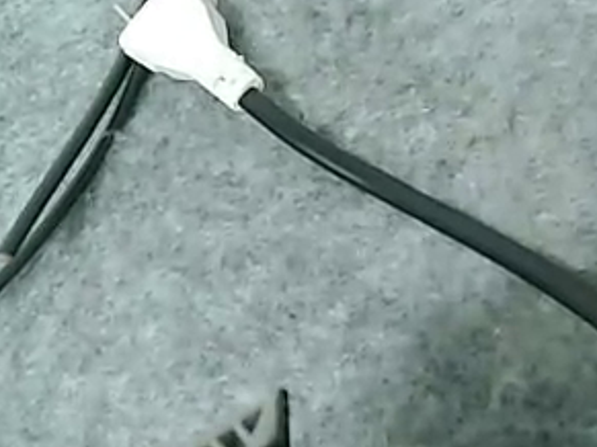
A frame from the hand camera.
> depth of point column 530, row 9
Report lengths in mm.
171 mm
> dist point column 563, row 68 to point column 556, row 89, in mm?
4 mm
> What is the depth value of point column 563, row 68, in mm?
164 mm
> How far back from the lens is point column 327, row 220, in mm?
173 mm
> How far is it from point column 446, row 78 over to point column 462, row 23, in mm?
12 mm
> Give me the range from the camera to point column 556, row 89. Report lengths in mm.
163 mm
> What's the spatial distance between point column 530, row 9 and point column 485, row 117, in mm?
23 mm
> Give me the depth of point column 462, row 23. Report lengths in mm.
176 mm
